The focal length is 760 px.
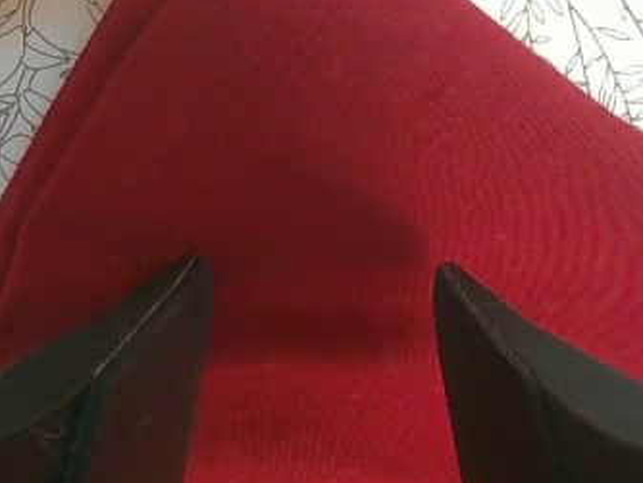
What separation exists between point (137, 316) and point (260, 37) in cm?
5.5

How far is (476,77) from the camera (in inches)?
5.75

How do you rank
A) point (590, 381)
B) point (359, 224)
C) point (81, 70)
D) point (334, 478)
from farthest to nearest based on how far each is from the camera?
point (334, 478), point (359, 224), point (81, 70), point (590, 381)

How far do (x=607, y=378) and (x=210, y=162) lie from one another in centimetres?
8.1

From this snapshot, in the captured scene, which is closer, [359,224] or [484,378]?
[484,378]

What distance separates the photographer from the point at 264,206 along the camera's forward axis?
0.147m

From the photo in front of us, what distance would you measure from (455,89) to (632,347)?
0.082 m

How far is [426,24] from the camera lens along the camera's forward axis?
0.139 metres

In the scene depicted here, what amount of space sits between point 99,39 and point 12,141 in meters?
0.025

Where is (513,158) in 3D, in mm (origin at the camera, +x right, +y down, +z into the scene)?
(40, -17, 155)

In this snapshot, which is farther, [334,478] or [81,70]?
[334,478]

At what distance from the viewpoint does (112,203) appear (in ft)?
0.461

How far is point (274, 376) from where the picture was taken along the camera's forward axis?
0.540 feet

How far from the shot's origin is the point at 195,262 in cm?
14.3

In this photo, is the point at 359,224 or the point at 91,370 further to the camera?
the point at 359,224

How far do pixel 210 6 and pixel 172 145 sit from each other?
1.03 inches

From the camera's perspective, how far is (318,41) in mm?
136

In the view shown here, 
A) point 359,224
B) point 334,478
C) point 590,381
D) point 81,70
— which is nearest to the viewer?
point 590,381

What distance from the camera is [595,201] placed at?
0.163 metres

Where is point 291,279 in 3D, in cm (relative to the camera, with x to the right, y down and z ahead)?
(-0.6, 0.8, 15.5)

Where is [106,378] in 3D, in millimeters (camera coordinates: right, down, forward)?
(-25, 16, 88)

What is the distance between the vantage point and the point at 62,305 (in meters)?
0.147
